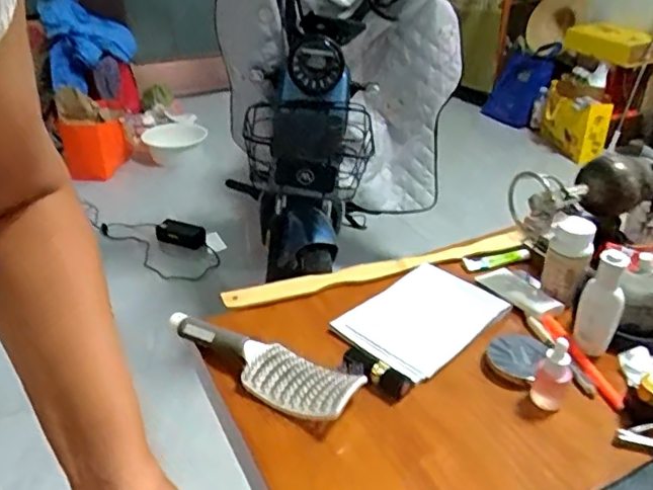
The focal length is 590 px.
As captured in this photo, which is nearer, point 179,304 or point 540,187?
point 540,187

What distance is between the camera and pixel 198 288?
2020mm

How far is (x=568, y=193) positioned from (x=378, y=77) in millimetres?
1121

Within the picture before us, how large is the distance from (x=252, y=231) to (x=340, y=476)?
1.83 metres

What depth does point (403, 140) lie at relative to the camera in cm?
180.5

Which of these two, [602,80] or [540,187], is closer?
[540,187]

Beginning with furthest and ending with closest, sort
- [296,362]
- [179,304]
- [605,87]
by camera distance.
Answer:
[605,87] → [179,304] → [296,362]

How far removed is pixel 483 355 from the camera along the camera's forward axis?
66.9 centimetres

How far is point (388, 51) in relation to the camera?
5.541ft

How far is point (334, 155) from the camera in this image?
143.5 cm

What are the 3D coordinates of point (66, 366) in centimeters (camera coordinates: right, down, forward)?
(-17.8, 8.4, 40.3)

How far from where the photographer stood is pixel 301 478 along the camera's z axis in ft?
1.73

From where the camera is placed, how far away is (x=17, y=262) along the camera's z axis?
1.363 feet

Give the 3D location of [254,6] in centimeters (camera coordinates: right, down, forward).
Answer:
(-18.4, -60.9, 150.0)

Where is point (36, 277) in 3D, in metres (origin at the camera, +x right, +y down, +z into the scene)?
(-0.204, 0.023, 0.414)

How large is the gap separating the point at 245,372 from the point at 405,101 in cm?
129.6

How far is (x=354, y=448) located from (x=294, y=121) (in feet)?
3.70

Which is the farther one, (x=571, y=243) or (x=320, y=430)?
(x=571, y=243)

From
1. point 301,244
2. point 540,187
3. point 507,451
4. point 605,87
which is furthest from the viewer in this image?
point 605,87

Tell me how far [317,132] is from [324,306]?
847 mm

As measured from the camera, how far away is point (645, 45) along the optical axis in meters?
2.44

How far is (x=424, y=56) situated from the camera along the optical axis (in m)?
1.62

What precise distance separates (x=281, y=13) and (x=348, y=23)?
0.562 ft
